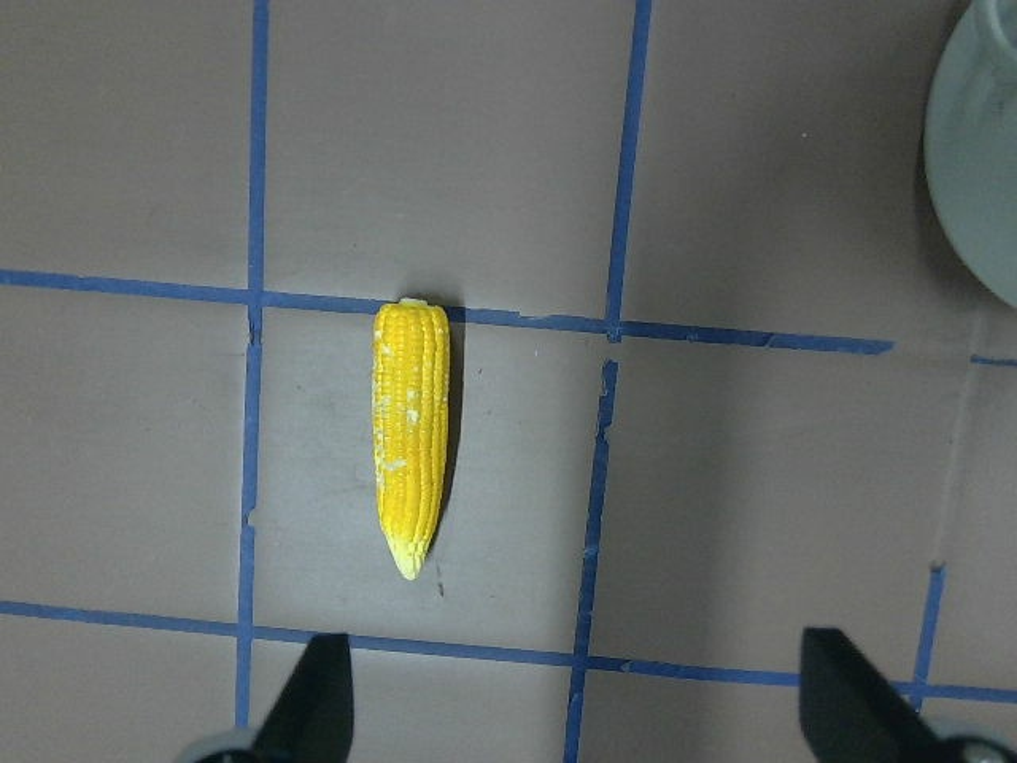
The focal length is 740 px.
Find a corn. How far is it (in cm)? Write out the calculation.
Pixel: (410, 329)
Edges: (405, 577), (412, 299)
Apparent size = sqrt((412 - 405)**2 + (577 - 299)**2) = 278 px
True size ~ 19.0 cm
Depth = focal length * true size / apparent size = 740 * 19.0 / 278 = 50.6 cm
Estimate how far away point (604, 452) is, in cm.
49.9
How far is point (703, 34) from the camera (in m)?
0.454
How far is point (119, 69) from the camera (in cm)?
46.7
